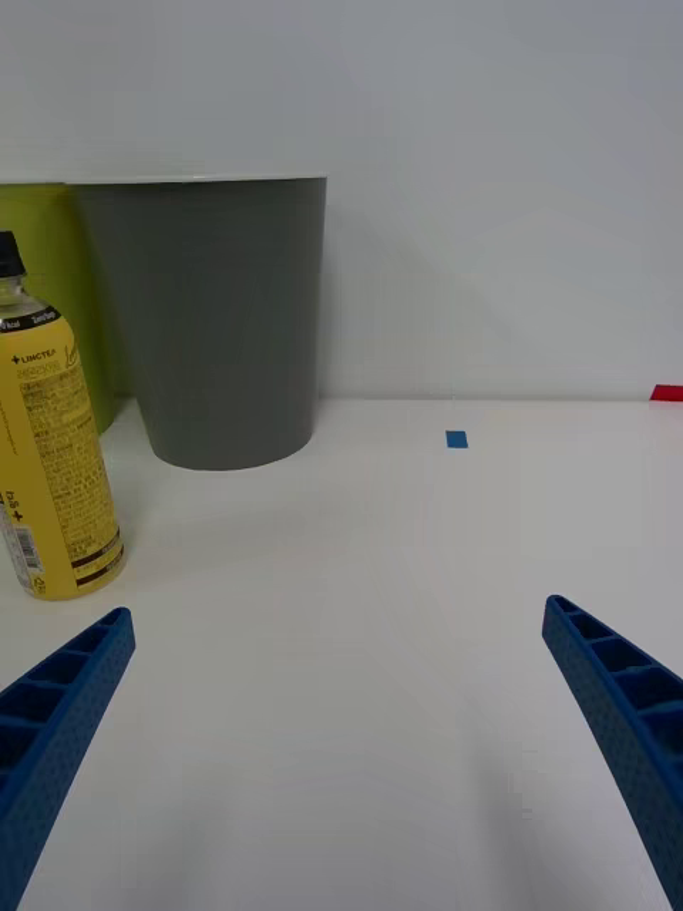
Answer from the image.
To pick up the gray bin, how wide is it across? -> 17.1 cm
Which has the larger depth value, the gray bin or the bottle? -> The gray bin
